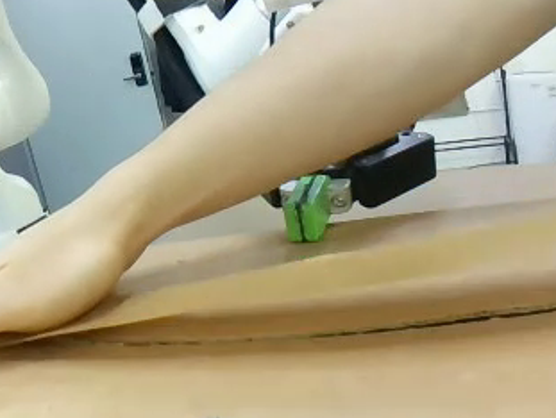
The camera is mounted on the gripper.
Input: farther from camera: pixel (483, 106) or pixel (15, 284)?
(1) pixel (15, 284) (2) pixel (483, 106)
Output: (2)
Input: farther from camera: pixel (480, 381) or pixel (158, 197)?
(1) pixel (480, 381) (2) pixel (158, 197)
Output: (2)
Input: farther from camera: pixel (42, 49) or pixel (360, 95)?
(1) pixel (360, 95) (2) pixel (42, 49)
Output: (2)
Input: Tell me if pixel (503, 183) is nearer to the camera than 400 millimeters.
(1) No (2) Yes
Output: (1)
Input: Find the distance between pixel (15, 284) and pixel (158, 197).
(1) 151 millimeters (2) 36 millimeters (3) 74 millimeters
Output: (3)
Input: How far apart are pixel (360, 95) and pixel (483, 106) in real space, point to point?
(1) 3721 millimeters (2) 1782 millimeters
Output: (1)
